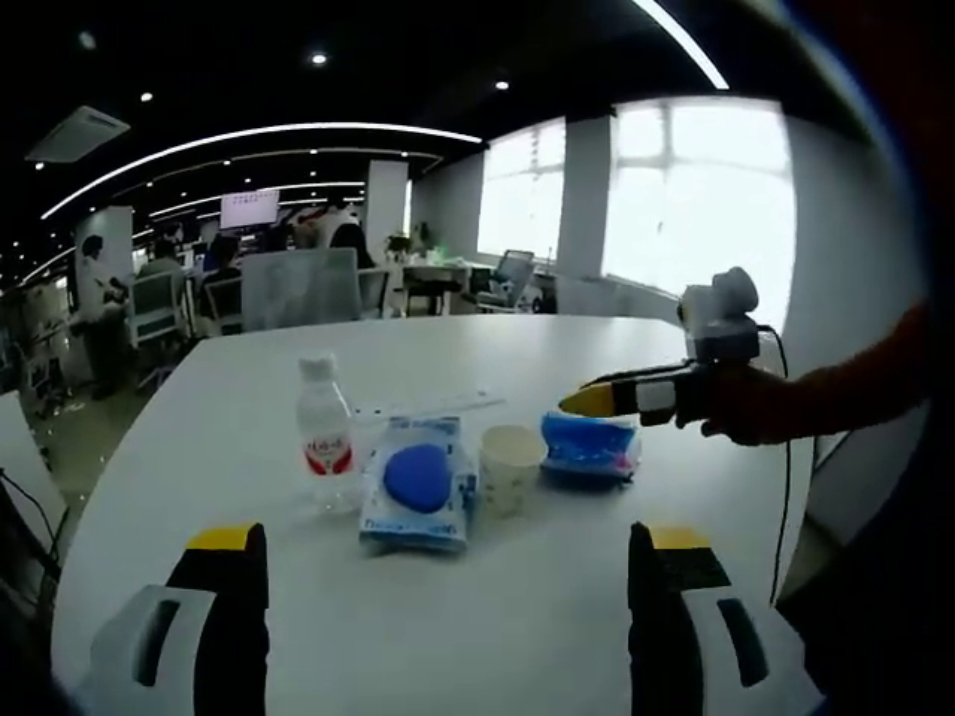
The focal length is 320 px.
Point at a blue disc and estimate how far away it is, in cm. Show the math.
Location: (418, 481)
Opposite edges: (384, 474), (450, 481)
Span in pixels = sqrt((450 - 384)^2 + (481 - 474)^2) = 66 px
Real span: about 7.8 cm
Depth = focal length * real span / span in pixels = 320 * 7.8 / 66 = 37.8 cm
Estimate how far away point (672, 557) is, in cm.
6.6
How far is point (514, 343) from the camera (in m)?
0.83
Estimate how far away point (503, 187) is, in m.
3.63
